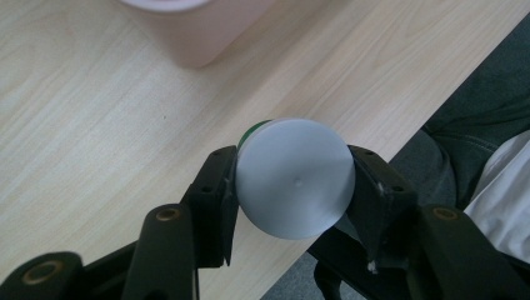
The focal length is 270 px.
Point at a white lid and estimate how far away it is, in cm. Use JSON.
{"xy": [295, 171], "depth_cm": 8.9}
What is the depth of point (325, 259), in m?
0.425
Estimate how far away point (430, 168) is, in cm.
33.2
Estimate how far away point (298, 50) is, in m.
0.213
